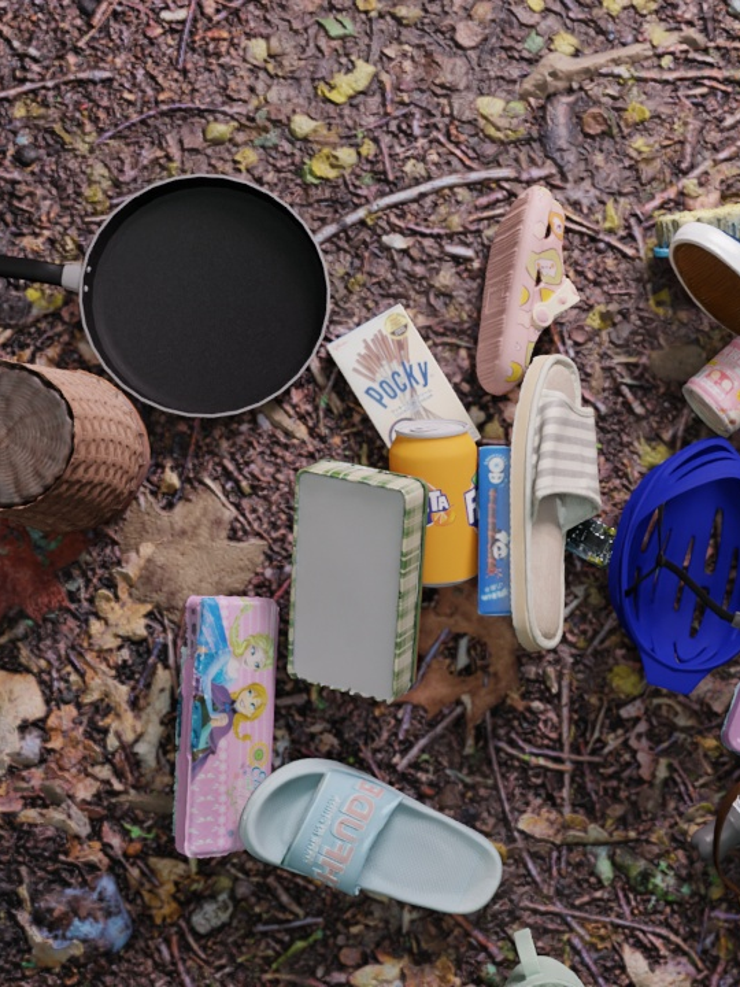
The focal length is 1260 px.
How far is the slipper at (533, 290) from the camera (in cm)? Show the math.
Opposite edges: (536, 184), (509, 391)
True size across the line of sight ≈ 19.6 cm
Size in the image = √((536 − 509)² + (391 − 184)²) = 209 px
Distance from the camera = focal length × true size ÷ size in the image = 1260 × 19.6 ÷ 209 = 118.2 cm
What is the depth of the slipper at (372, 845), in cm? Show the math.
Opposite edges: (251, 794), (497, 888)
True size across the line of sight ≈ 23.8 cm
Size in the image = √((497 − 251)² + (888 − 794)²) = 263 px
Distance from the camera = focal length × true size ÷ size in the image = 1260 × 23.8 ÷ 263 = 114.0 cm
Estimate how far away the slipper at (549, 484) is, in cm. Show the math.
Opposite edges: (553, 355), (553, 648)
True size across the line of sight ≈ 26.6 cm
Size in the image = 648 − 355 = 293 px
Distance from the camera = focal length × true size ÷ size in the image = 1260 × 26.6 ÷ 293 = 114.4 cm
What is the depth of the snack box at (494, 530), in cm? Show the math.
Opposite edges: (493, 445), (494, 616)
True size across the line of sight ≈ 15.7 cm
Size in the image = √((494 − 493)² + (616 − 445)²) = 171 px
Distance from the camera = focal length × true size ÷ size in the image = 1260 × 15.7 ÷ 171 = 115.7 cm
